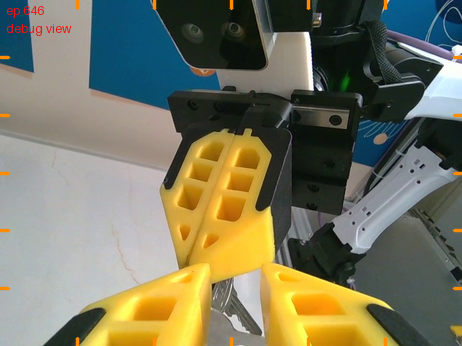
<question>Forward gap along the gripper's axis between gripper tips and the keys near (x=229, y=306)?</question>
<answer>19 mm</answer>
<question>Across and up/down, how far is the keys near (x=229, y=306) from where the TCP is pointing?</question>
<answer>Left 2 mm / down 38 mm</answer>
